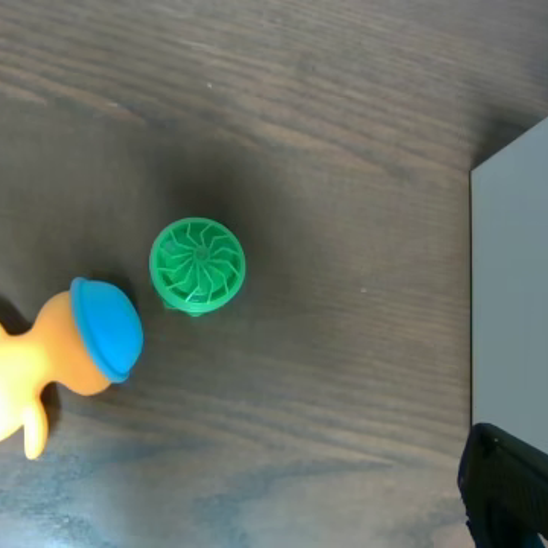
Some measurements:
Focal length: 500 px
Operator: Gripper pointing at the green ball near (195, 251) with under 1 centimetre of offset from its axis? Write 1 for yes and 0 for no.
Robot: 0
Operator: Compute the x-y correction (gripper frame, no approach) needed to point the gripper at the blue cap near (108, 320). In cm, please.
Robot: 5 to the left and 5 down
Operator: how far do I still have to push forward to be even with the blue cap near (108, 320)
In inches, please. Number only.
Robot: 5
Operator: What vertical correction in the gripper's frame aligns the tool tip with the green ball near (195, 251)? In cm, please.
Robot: 3 down
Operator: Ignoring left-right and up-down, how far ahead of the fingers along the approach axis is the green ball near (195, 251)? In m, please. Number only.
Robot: 0.17
